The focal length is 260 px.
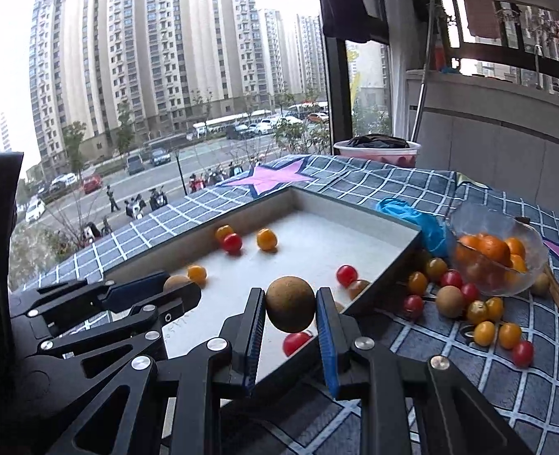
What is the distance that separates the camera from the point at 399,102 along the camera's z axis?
1285mm

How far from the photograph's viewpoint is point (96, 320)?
212 mm

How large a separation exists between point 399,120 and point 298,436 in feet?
5.336

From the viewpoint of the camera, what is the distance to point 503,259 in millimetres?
159

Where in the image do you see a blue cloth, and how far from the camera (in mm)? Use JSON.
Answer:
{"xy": [414, 218], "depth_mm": 235}

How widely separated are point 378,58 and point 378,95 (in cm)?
25.2

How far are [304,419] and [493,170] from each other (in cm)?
146.5

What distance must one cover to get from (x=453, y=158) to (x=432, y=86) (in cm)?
42.2

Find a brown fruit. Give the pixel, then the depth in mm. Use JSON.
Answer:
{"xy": [449, 301], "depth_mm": 165}

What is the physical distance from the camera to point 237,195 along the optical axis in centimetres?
46.9

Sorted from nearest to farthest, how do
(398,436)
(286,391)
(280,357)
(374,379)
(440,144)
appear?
(398,436), (374,379), (286,391), (280,357), (440,144)

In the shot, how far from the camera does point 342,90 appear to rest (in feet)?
3.566

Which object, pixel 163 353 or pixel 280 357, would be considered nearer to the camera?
pixel 163 353

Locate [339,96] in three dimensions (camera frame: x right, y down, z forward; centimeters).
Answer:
(28.7, -64.0, 110.2)

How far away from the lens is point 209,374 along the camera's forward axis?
2.54 inches

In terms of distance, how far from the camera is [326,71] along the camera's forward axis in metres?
1.084

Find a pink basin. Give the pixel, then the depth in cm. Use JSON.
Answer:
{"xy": [378, 152], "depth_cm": 87.5}

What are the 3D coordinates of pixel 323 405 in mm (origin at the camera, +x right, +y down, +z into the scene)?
(27, 113, 132)

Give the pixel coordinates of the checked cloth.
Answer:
(543,363)

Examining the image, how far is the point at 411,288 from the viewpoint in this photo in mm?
198

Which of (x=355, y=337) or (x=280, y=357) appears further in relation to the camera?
(x=280, y=357)
